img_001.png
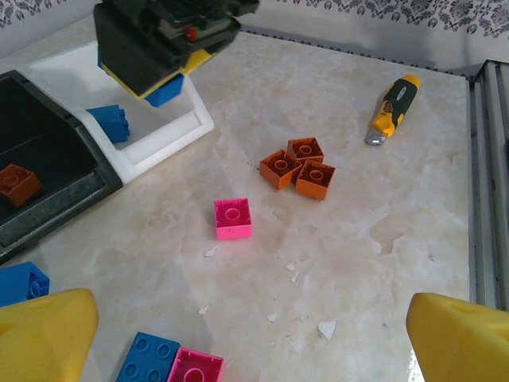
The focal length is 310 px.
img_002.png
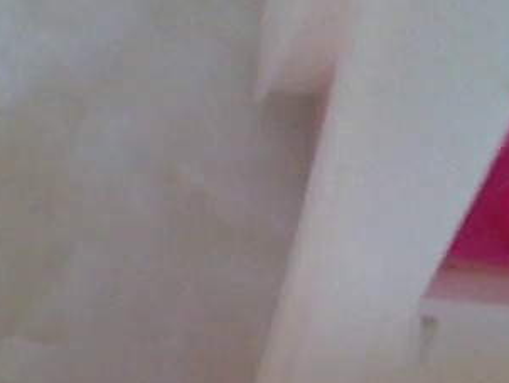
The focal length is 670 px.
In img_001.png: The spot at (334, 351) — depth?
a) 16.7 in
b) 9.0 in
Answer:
b
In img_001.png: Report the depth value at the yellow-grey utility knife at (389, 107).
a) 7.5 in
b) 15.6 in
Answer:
b
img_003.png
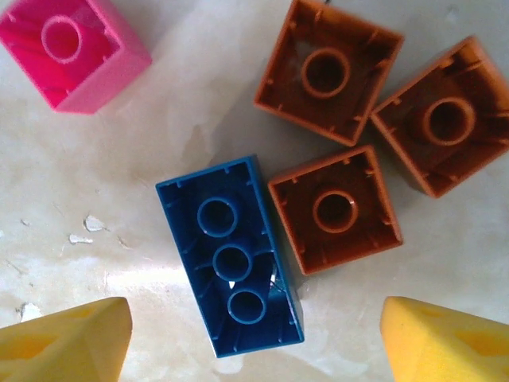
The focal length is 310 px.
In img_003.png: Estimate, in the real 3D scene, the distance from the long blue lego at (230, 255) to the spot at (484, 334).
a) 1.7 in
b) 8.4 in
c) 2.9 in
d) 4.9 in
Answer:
c
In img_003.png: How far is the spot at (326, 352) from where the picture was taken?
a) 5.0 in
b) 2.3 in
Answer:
a
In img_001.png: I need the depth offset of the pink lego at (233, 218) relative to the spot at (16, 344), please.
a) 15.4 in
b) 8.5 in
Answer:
b
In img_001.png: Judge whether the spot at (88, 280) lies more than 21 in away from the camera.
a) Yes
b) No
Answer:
b
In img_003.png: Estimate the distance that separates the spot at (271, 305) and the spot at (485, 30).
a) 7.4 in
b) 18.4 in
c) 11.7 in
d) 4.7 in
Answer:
d
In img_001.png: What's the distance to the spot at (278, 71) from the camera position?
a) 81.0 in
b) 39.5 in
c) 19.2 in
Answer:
c
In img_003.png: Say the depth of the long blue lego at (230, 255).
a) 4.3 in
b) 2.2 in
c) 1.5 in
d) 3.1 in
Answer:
a
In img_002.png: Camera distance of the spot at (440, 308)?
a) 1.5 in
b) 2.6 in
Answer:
b
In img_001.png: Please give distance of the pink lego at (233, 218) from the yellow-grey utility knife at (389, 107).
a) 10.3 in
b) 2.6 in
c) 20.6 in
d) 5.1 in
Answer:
a
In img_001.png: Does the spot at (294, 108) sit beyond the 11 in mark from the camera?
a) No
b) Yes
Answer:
b
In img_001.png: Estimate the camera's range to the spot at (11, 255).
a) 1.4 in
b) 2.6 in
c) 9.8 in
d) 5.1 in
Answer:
c
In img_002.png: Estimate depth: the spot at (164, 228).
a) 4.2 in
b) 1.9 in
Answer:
a
